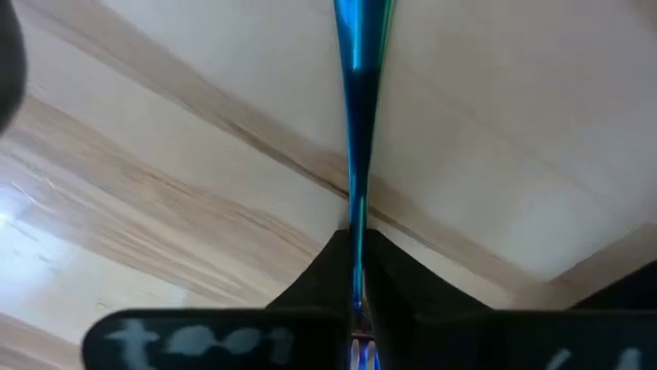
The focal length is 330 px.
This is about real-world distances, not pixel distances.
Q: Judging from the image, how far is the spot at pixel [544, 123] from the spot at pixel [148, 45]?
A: 10.6 cm.
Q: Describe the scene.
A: A slim, shiny blue-green utensil is seen close up against a pale wooden surface with brown grain. Black gripper fingers with light markings are at the bottom of the view, around the utensil's lower part. A dark rounded shape is partly visible at the left edge.
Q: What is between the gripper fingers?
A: A slim, shiny metallic utensil is between the black gripper fingers.
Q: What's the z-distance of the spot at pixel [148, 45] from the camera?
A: 8.8 cm.
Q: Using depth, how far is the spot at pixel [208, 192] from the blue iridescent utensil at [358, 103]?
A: 5.9 cm.
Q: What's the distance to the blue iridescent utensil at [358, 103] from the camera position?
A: 8.8 cm.
